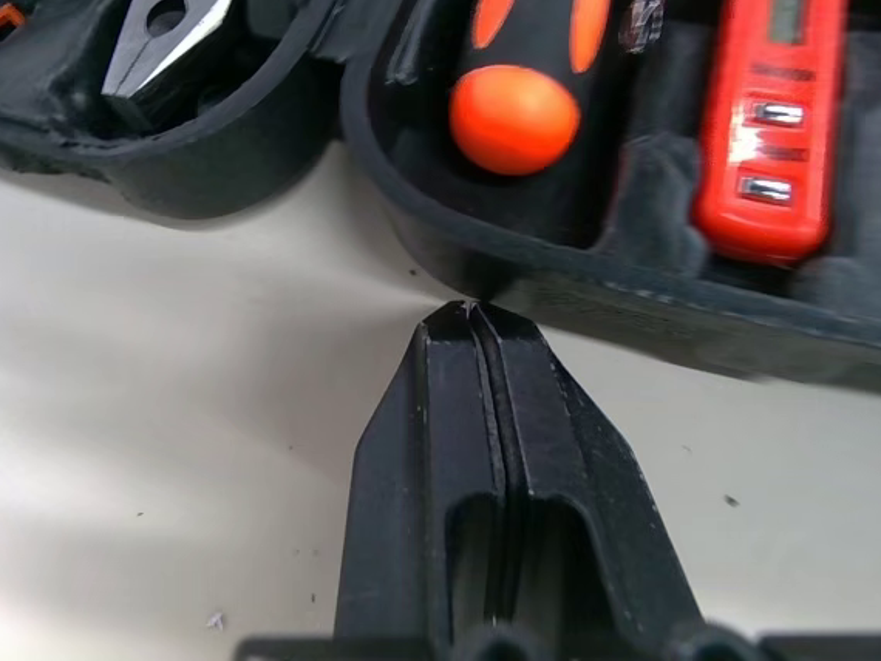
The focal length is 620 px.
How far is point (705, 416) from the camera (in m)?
0.092
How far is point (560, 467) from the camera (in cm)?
6.3
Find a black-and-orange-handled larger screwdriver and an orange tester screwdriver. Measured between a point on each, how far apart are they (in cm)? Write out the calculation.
Black-and-orange-handled larger screwdriver: pixel (535, 36), depth ≈ 9.5 cm
Orange tester screwdriver: pixel (768, 128), depth ≈ 8.8 cm
Gap across the image ≈ 3.7 cm
Depth gap = 9.5 - 8.8 = 0.7 cm
Distance = √(gap across the image² + depth gap²) = √(3.7² + 0.7²) = 3.8 cm
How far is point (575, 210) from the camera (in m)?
0.102
